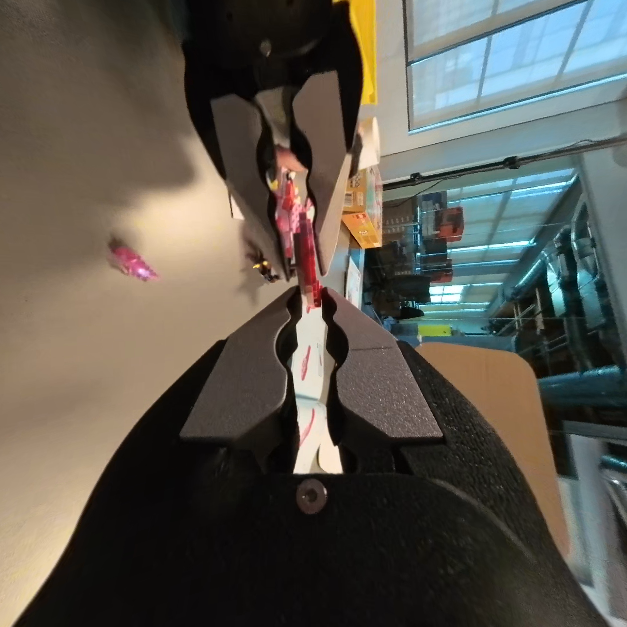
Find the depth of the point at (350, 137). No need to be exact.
Looks like 0.14 m.
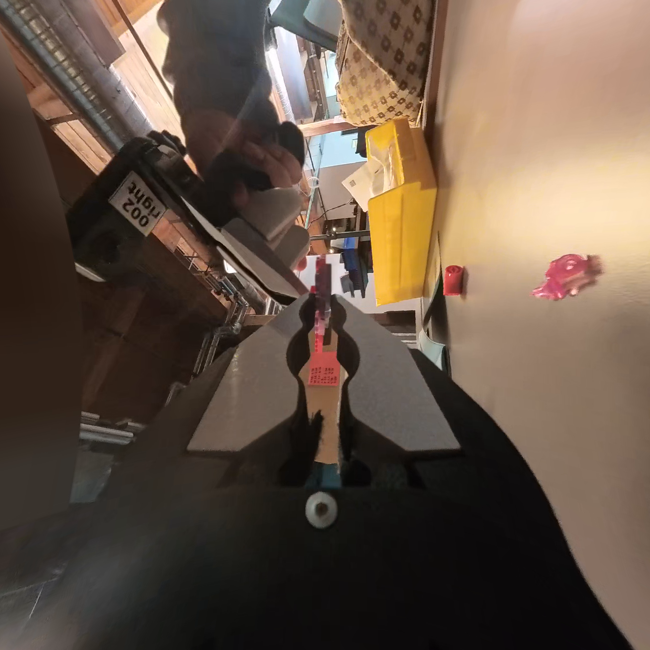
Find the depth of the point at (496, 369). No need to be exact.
Looks like 0.17 m.
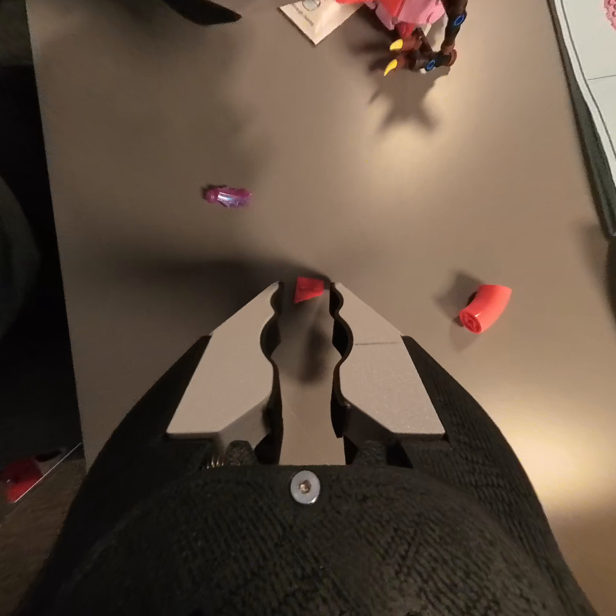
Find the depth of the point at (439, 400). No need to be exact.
Looks like 0.07 m.
